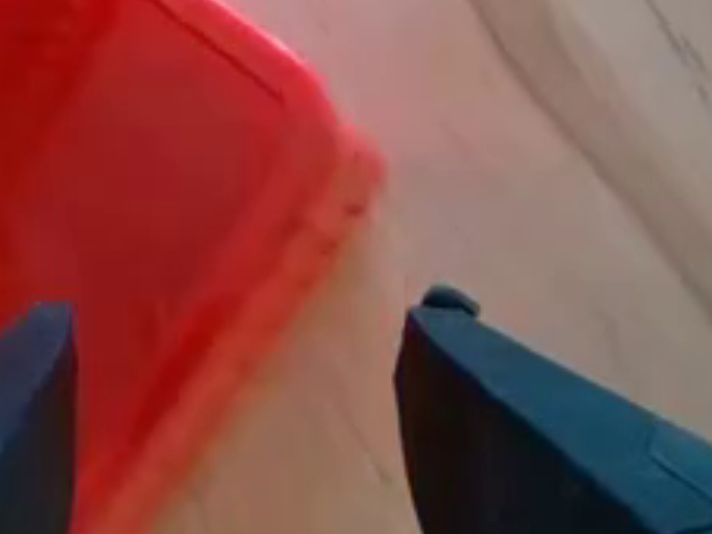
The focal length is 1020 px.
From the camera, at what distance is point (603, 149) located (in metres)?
0.138

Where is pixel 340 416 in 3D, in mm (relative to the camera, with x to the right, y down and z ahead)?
(-3, 22, 155)

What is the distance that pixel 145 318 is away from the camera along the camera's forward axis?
0.517ft

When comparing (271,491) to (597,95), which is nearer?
(597,95)

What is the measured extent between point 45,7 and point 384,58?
0.054 m

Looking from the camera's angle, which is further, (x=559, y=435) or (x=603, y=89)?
(x=603, y=89)

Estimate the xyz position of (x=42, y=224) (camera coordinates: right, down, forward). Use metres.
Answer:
(-0.051, -0.007, 0.161)

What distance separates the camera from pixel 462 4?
14.4 cm

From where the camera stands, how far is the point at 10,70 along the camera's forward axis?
0.157 m

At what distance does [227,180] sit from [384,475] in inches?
1.89

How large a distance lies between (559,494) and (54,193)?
0.107 m

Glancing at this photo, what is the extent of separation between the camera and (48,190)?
16.0 centimetres

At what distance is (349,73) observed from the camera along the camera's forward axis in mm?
151

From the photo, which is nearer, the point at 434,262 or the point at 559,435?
the point at 559,435

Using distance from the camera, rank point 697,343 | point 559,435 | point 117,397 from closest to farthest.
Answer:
point 559,435 < point 697,343 < point 117,397

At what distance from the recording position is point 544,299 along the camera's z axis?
0.143 meters

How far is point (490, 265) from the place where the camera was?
145 mm

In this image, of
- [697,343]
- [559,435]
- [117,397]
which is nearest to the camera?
[559,435]

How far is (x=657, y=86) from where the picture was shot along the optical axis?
0.135m

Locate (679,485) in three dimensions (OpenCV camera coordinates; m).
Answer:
(0.021, 0.014, 0.074)

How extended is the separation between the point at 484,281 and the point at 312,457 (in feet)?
0.124
